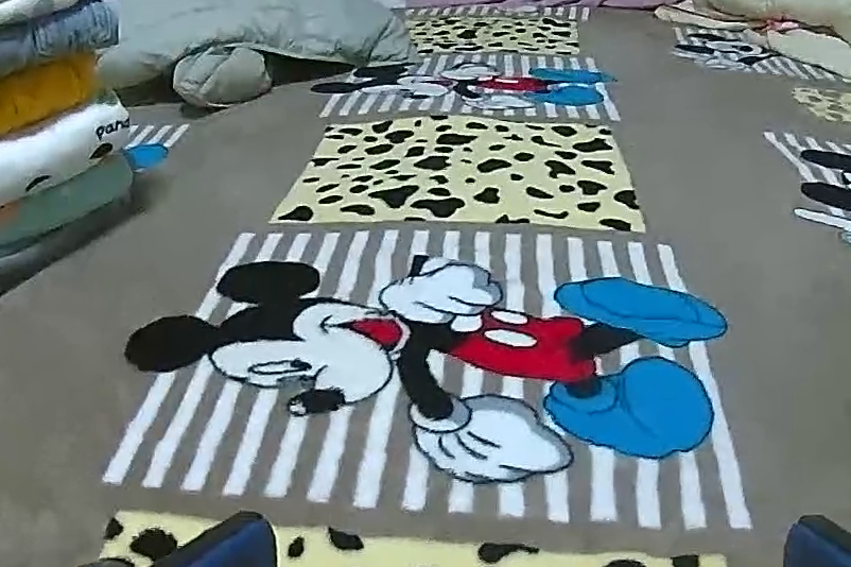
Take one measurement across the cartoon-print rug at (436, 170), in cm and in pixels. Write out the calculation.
Physical span ≈ 29.9 cm
Edges: (307, 167), (629, 176)
Apparent span = √((629 − 307)² + (176 − 167)²) = 322 px
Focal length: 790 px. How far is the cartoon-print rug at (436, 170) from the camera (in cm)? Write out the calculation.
Depth = focal length × physical span ÷ apparent span = 790 × 29.9 ÷ 322 = 73.4 cm
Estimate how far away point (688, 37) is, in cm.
122.2
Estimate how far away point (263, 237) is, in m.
0.585
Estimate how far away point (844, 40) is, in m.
1.104
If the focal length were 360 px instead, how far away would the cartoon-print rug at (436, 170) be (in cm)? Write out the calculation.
Depth = focal length × physical span ÷ apparent span = 360 × 29.9 ÷ 322 = 33.4 cm
